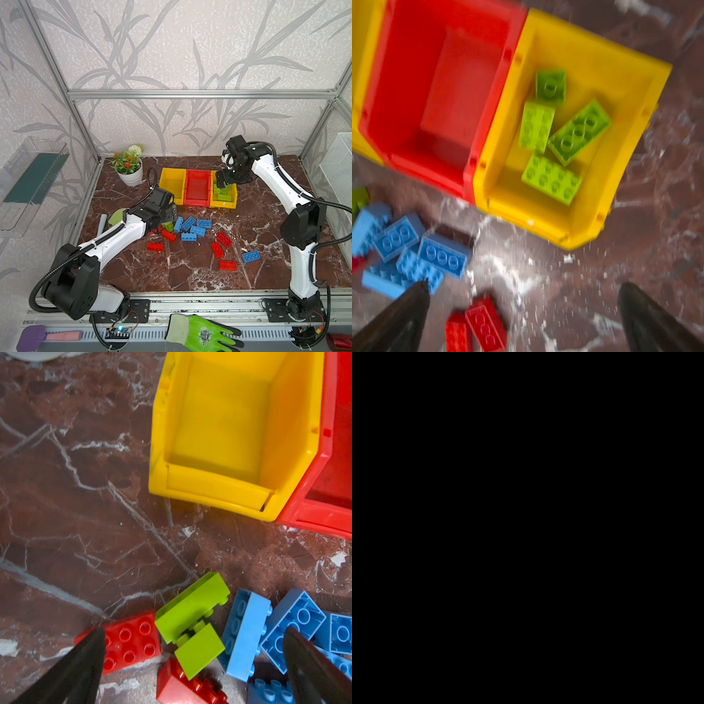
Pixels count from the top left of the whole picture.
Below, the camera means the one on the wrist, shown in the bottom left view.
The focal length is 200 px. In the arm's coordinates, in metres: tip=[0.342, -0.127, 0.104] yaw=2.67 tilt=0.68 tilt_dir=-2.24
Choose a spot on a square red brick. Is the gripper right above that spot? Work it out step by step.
Square red brick: at (132, 638)
Going straight down, the gripper lands at: (178, 612)
Error right in the picture ~ -0.036 m
Error up in the picture ~ -0.020 m
Picture right, in the arm's axes = (cos(yaw), sin(yaw)) = (cos(2.67), sin(2.67)) = (-0.891, 0.454)
Picture up, in the arm's axes = (-sin(yaw), cos(yaw)) = (-0.454, -0.891)
Move = error right * picture right + error up * picture up = -0.036 * (-0.891, 0.454) + (-0.020) * (-0.454, -0.891) = (0.041, 0.001) m
Goal = tip + move = (0.342, -0.127) + (0.041, 0.001) = (0.383, -0.126) m
Length of the move = sqrt(0.041**2 + 0.001**2) = 0.041 m
Lined up (within 0.02 m)? 0.041 >= 0.02, so no
